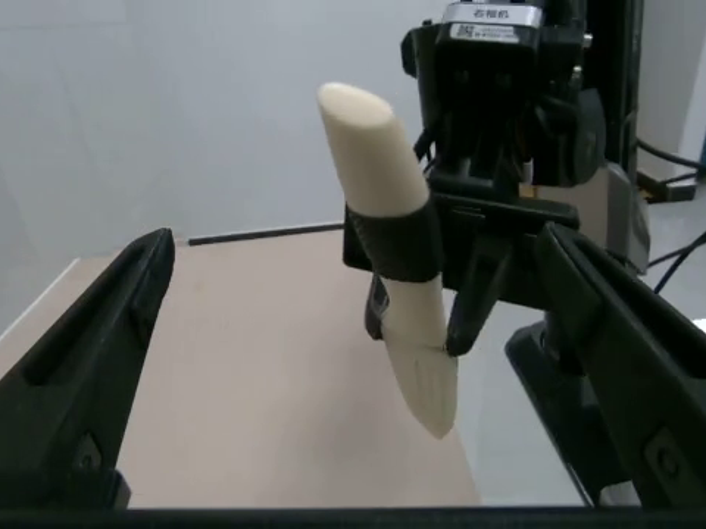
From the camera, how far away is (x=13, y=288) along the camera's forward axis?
2.450ft

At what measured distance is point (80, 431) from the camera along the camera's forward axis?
0.074 metres

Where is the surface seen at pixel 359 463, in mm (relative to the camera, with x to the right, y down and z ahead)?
(4, 176, 420)

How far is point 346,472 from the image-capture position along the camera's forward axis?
412 mm

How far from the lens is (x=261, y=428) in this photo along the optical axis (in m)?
0.469

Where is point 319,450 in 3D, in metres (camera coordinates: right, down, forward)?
(-0.032, 0.172, 0.437)

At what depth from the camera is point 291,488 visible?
1.311ft

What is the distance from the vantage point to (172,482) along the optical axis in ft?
1.363

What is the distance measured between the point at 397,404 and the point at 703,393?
42.3cm

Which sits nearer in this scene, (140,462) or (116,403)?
(116,403)

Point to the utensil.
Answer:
(391, 265)

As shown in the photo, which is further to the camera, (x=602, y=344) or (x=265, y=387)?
(x=265, y=387)

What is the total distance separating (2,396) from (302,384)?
467mm

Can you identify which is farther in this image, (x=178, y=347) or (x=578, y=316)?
(x=178, y=347)

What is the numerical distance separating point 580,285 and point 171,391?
0.517 metres

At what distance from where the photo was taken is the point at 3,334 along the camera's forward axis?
0.706 meters

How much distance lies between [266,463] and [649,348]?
399 mm

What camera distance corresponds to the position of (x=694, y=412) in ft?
0.255
